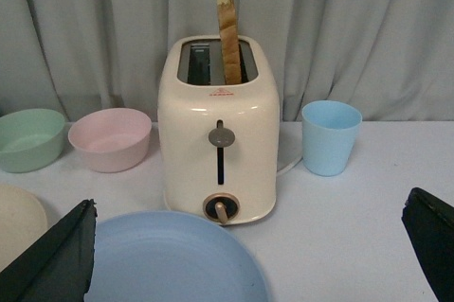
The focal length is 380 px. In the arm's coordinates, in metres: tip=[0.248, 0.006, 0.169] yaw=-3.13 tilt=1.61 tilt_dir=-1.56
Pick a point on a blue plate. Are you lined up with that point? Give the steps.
Blue plate: pixel (172, 275)
Spot straight below the gripper: below the image
Error right in the image ≈ -0.046 m
Error up in the image ≈ 0.180 m
Image right, in the arm's axes = (cos(yaw), sin(yaw)) = (cos(-3.13), sin(-3.13)) = (-1.000, -0.012)
Image up, in the arm's axes = (-sin(yaw), cos(yaw)) = (0.012, -1.000)
Move = error right × image right + error up × image up = -0.046 × (-1.000, -0.012) + 0.180 × (0.012, -1.000) = (0.048, -0.179) m
Target = tip + move = (0.248, 0.006) + (0.048, -0.179) = (0.296, -0.173) m
Length of the move = √(0.048² + (-0.179)²) = 0.185 m
Lined up (within 0.02 m)? 0.185 ≥ 0.02, so no
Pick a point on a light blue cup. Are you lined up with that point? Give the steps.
Light blue cup: pixel (320, 145)
Spot straight below the gripper: below the image
Error right in the image ≈ 0.135 m
Error up in the image ≈ 0.332 m
Image right, in the arm's axes = (cos(yaw), sin(yaw)) = (cos(-3.13), sin(-3.13)) = (-1.000, -0.012)
Image up, in the arm's axes = (-sin(yaw), cos(yaw)) = (0.012, -1.000)
Move = error right × image right + error up × image up = 0.135 × (-1.000, -0.012) + 0.332 × (0.012, -1.000) = (-0.131, -0.334) m
Target = tip + move = (0.248, 0.006) + (-0.131, -0.334) = (0.117, -0.328) m
Length of the move = √((-0.131)² + (-0.334)²) = 0.359 m
Lined up (within 0.02 m)? 0.359 ≥ 0.02, so no
